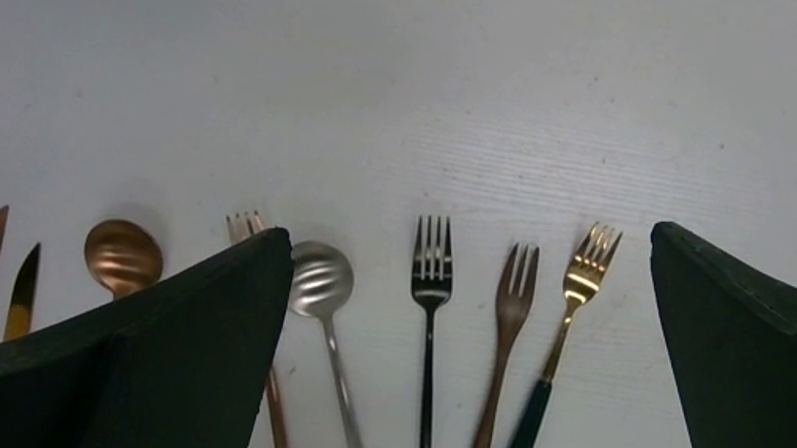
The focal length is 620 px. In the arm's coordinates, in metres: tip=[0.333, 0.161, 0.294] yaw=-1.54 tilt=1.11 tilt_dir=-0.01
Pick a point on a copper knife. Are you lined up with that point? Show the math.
Copper knife: pixel (22, 302)
Spot straight below the gripper: (453, 282)
Offset right in the image ≈ -0.270 m
Offset up in the image ≈ -0.011 m
Image right, in the arm's axes = (cos(yaw), sin(yaw)) = (cos(-1.54), sin(-1.54)) = (0.031, -1.000)
Image up, in the arm's axes = (-sin(yaw), cos(yaw)) = (1.000, 0.031)
Move = offset right * image right + offset up * image up = -0.270 * (0.031, -1.000) + (-0.011) * (1.000, 0.031) = (-0.019, 0.270) m
Target = tip + move = (0.333, 0.161) + (-0.019, 0.270) = (0.314, 0.431) m
Length of the move = sqrt((-0.019)^2 + 0.270^2) = 0.271 m
Lined up (within 0.02 m)? 0.271 >= 0.02, so no
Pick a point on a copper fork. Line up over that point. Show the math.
Copper fork: pixel (514, 294)
Spot straight below the gripper: (453, 282)
Offset right in the image ≈ 0.040 m
Offset up in the image ≈ -0.008 m
Image right, in the arm's axes = (cos(yaw), sin(yaw)) = (cos(-1.54), sin(-1.54)) = (0.031, -1.000)
Image up, in the arm's axes = (-sin(yaw), cos(yaw)) = (1.000, 0.031)
Move = offset right * image right + offset up * image up = 0.040 * (0.031, -1.000) + (-0.008) * (1.000, 0.031) = (-0.007, -0.040) m
Target = tip + move = (0.333, 0.161) + (-0.007, -0.040) = (0.326, 0.121) m
Length of the move = sqrt((-0.007)^2 + (-0.040)^2) = 0.041 m
Lined up already (within 0.02 m)? 0.041 >= 0.02, so no
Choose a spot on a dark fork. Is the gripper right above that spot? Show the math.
Dark fork: pixel (434, 257)
Spot straight below the gripper: (453, 282)
Offset right in the image ≈ -0.013 m
Offset up in the image ≈ 0.016 m
Image right, in the arm's axes = (cos(yaw), sin(yaw)) = (cos(-1.54), sin(-1.54)) = (0.031, -1.000)
Image up, in the arm's axes = (-sin(yaw), cos(yaw)) = (1.000, 0.031)
Move = offset right * image right + offset up * image up = -0.013 * (0.031, -1.000) + 0.016 * (1.000, 0.031) = (0.016, 0.013) m
Target = tip + move = (0.333, 0.161) + (0.016, 0.013) = (0.349, 0.174) m
Length of the move = sqrt(0.016^2 + 0.013^2) = 0.021 m
Lined up (within 0.02 m)? 0.021 >= 0.02, so no
